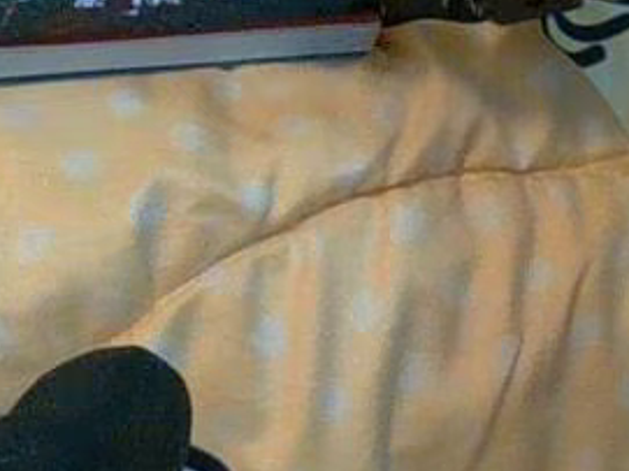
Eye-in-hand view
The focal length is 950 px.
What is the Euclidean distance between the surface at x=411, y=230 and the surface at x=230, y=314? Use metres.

0.058

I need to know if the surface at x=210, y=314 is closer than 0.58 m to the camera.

Yes

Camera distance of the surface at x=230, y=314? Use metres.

0.259

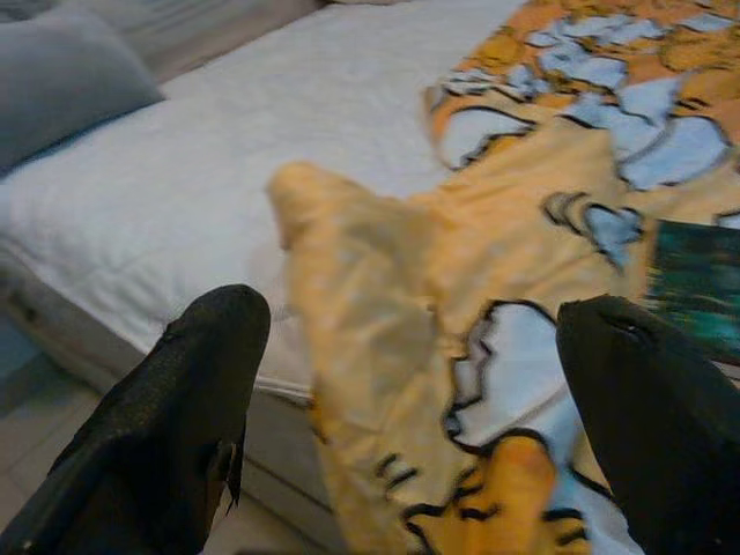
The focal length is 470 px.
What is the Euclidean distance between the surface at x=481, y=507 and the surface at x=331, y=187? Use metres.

0.249

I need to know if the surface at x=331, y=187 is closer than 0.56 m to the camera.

Yes

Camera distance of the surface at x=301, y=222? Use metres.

0.364

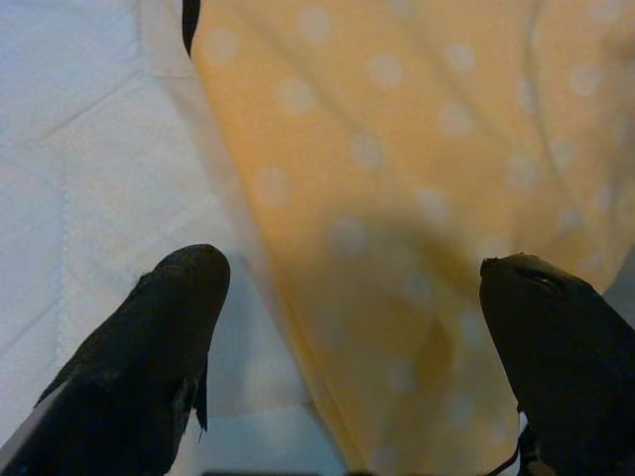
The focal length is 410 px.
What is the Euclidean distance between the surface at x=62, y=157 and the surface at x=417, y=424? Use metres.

0.143

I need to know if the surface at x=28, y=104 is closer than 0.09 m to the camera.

No

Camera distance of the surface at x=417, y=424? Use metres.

0.117

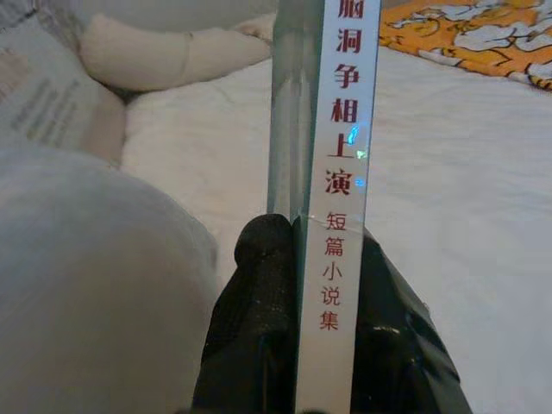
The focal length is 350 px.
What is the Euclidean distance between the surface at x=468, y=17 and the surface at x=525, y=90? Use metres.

0.509

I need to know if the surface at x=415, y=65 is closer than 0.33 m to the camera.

No

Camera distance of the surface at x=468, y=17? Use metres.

1.012

